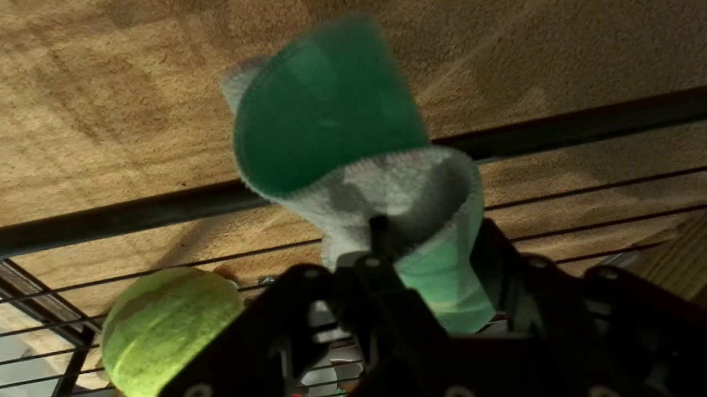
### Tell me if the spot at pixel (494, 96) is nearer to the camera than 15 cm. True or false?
false

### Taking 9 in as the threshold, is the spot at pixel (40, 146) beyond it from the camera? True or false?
true

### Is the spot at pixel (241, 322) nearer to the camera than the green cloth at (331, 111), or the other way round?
spot at pixel (241, 322)

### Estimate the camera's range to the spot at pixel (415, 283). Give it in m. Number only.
0.157

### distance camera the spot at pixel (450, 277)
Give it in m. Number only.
0.158

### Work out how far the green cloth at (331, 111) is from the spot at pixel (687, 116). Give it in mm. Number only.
143

